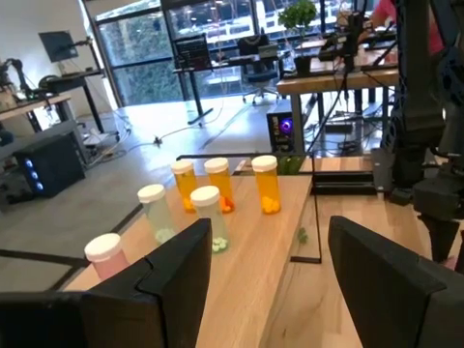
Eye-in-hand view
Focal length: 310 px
1. Does the white cap at (206,194) appear to the left or to the right of the pink bottle in the frame?
right
2. If you start at the white cap at (206,194) and move toward the pink bottle in the picture, do you go down or up?
down
